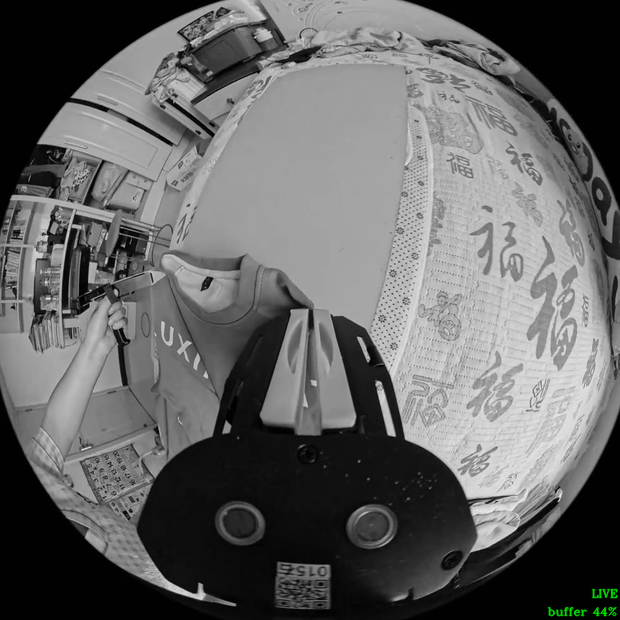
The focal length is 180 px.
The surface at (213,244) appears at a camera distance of 366 millimetres.
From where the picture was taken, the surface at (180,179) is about 987 millimetres away.
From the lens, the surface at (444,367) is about 205 millimetres away.
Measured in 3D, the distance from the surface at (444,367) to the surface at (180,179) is 1881 millimetres.
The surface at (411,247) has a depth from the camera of 227 millimetres.
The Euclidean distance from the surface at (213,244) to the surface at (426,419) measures 532 millimetres.
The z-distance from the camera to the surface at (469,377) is 189 millimetres.
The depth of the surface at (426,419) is 211 millimetres.
